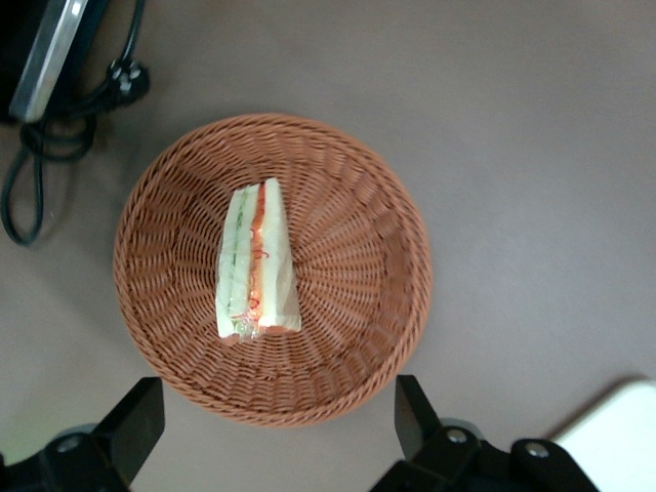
Please provide the camera-relative position of the unlabelled triangular white-bread sandwich as an (x, y, z) triple in m, using the convention x right, y down, z forward. Answer: (-0.061, 0.009, 0.326)
